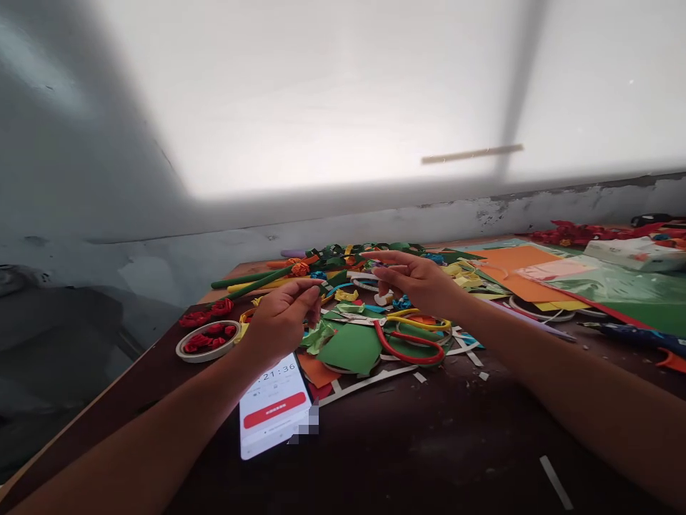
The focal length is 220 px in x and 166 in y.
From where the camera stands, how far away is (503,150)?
0.614 metres

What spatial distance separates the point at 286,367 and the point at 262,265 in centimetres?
45.8

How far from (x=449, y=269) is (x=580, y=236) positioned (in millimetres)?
507

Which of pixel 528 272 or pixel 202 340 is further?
pixel 528 272

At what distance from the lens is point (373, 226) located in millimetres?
744

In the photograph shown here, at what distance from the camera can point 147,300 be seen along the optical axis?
868 mm

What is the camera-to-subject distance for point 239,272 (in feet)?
2.193

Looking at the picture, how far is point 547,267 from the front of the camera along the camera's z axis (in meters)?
0.455

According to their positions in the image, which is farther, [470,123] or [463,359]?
[470,123]

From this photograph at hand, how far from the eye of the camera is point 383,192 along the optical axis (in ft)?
2.226

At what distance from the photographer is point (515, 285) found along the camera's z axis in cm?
40.7

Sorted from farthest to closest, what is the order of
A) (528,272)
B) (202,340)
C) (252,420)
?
(528,272) → (202,340) → (252,420)

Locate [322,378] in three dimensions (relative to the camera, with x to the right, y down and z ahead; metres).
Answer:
(-0.024, 0.194, 0.275)

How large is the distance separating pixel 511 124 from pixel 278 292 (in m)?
0.807

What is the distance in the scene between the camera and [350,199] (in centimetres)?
68.2

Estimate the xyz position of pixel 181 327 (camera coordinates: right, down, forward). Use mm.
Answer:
(-284, 164, 419)

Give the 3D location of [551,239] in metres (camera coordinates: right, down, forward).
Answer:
(0.627, -0.071, 0.631)

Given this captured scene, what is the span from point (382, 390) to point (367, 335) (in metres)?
0.092

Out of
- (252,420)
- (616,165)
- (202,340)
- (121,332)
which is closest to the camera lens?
(252,420)

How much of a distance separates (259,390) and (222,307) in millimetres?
237

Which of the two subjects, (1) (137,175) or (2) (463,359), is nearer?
(2) (463,359)

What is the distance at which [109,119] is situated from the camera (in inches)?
21.46

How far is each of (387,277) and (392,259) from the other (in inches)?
1.24
